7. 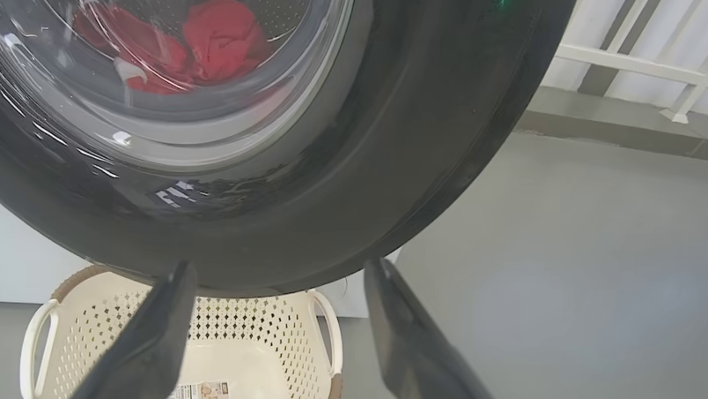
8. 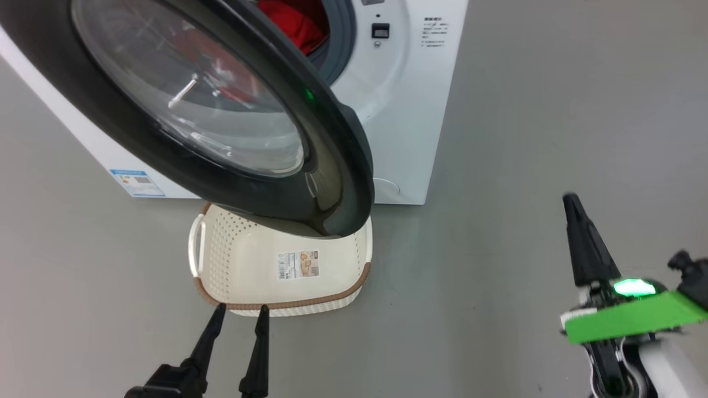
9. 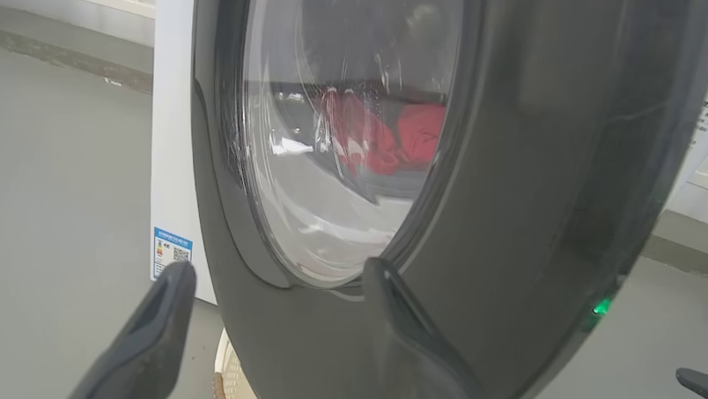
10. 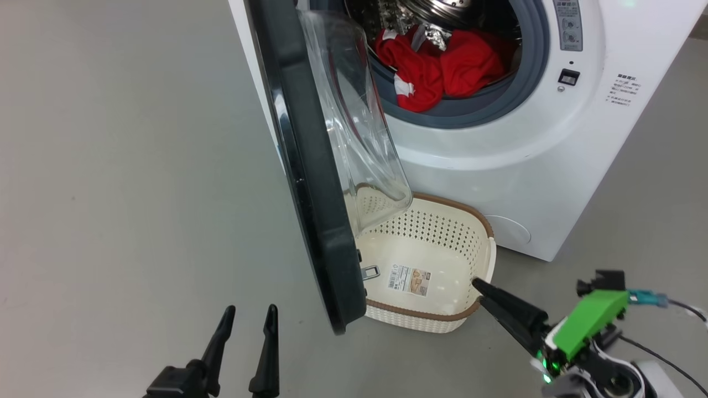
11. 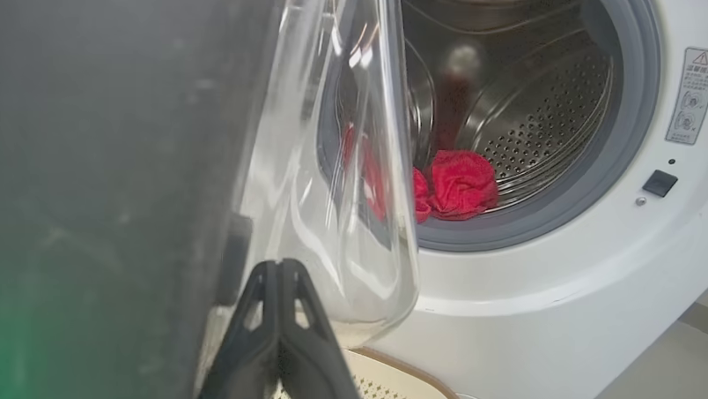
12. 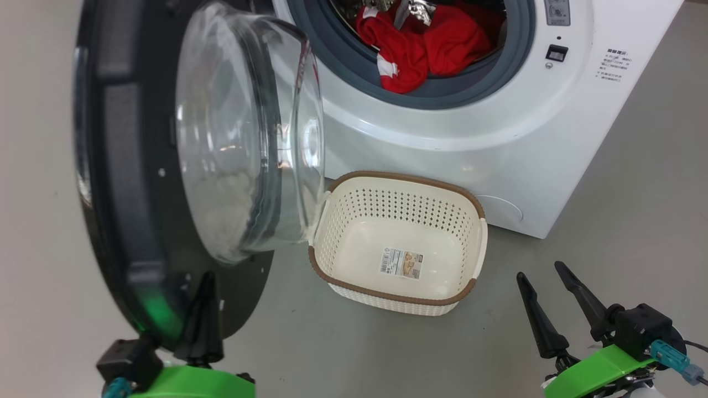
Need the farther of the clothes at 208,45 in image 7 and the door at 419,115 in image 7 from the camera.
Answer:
the clothes
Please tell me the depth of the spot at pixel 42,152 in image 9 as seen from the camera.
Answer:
about 86.2 cm
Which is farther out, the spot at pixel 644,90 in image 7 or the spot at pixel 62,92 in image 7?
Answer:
the spot at pixel 644,90 in image 7
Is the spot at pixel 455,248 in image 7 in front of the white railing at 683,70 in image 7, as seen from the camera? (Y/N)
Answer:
Y
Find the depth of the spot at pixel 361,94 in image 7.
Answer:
about 23.9 cm
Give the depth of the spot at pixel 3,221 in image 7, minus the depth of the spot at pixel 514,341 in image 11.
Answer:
-12.6 cm
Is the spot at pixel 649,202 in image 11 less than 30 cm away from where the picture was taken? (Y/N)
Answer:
N
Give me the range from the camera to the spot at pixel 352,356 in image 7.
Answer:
about 58.8 cm
